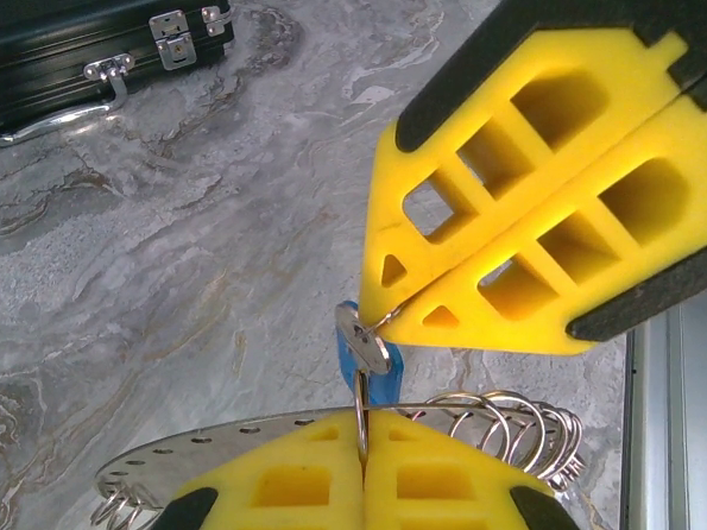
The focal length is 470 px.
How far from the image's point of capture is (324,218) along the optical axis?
0.989 ft

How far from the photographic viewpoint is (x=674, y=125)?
2.46 inches

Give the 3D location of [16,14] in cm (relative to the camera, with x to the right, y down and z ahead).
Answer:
(-22.7, -16.8, 31.0)

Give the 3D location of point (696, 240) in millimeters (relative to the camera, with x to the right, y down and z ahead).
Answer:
(50, -4, 67)

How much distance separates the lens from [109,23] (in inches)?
12.62

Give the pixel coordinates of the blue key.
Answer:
[349,357]

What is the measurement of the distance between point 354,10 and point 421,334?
0.45 meters

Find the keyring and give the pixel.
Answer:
(225,437)

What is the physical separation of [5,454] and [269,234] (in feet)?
0.56

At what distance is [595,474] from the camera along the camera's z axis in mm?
215

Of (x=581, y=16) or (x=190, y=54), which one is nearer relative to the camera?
(x=581, y=16)

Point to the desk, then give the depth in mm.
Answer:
[147,240], 288 mm

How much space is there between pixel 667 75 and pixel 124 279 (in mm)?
276

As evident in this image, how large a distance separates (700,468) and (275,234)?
0.834 feet

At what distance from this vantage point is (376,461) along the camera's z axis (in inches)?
2.79

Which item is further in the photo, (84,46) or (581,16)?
(84,46)

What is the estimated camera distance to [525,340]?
81mm

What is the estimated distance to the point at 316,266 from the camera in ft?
0.92

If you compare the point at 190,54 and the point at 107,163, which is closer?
the point at 107,163

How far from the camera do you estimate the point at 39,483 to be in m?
0.21
